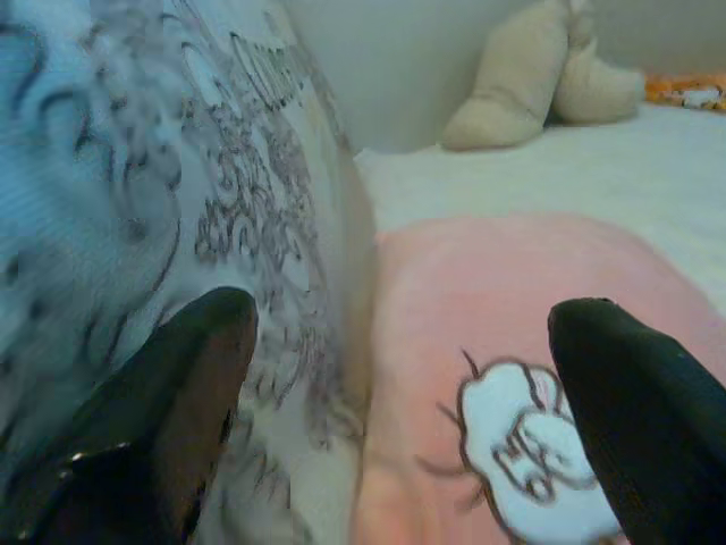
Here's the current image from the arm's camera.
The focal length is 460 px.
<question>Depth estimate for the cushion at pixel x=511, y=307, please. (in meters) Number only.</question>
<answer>0.263</answer>
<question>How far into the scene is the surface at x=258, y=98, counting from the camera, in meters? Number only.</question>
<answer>0.254</answer>
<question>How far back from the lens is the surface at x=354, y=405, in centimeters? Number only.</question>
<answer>24.5</answer>
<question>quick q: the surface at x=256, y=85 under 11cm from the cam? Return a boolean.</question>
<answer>False</answer>
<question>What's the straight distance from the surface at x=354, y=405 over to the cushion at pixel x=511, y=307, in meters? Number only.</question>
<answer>0.104</answer>
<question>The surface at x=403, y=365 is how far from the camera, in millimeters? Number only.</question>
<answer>237</answer>
